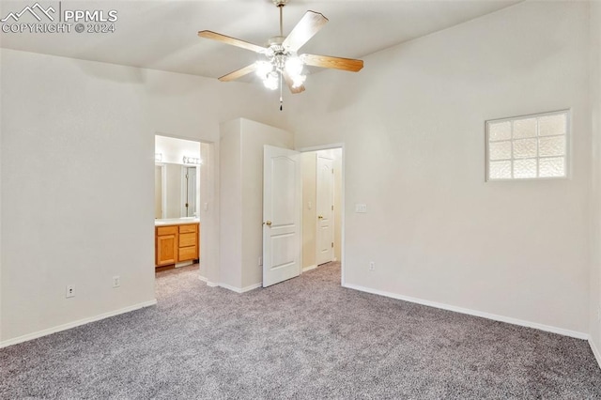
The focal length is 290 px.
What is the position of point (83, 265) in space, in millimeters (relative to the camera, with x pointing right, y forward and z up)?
(-2271, 3006, -682)

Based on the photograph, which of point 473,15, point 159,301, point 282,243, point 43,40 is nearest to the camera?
point 43,40

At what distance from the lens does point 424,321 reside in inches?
118

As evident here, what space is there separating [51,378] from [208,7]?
10.3 ft

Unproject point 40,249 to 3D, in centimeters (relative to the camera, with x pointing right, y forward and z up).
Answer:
(-248, 275, -47)

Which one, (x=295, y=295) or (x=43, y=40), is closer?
(x=43, y=40)

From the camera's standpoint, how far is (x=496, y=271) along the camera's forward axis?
9.93ft

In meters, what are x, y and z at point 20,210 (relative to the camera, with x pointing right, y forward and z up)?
(-2.57, 2.63, -0.10)

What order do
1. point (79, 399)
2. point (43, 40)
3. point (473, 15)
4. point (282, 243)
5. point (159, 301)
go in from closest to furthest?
point (79, 399), point (43, 40), point (473, 15), point (159, 301), point (282, 243)

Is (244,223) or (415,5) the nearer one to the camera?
(415,5)

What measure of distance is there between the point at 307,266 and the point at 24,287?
3.64 metres

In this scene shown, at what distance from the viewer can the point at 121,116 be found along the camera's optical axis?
10.7ft

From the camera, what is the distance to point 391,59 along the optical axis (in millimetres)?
3729

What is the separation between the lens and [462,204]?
10.6 feet

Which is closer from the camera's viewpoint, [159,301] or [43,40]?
[43,40]

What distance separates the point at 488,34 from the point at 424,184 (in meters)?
1.69

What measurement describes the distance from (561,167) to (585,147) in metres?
0.24

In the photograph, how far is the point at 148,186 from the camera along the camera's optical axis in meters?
3.48

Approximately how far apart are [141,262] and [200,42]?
2.59 meters

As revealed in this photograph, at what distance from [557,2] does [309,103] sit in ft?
9.75

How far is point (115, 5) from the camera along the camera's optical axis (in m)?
2.29

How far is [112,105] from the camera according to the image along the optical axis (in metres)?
3.18

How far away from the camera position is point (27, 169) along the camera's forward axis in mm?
2672
